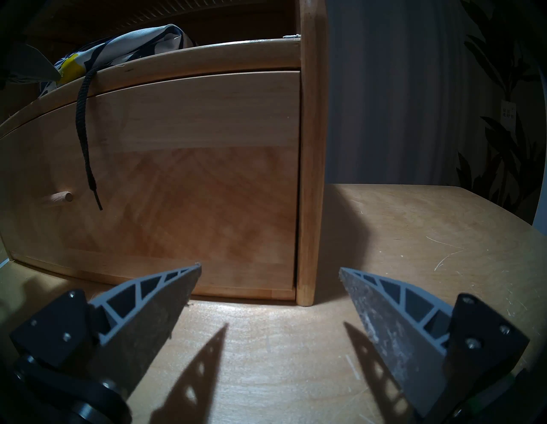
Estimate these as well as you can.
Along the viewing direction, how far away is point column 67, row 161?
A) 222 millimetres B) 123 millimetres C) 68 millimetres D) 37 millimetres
B
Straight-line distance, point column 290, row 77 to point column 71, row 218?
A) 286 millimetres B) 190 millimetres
B
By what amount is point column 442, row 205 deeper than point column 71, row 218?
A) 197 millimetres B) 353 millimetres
A
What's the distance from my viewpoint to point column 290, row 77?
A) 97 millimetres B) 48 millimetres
A
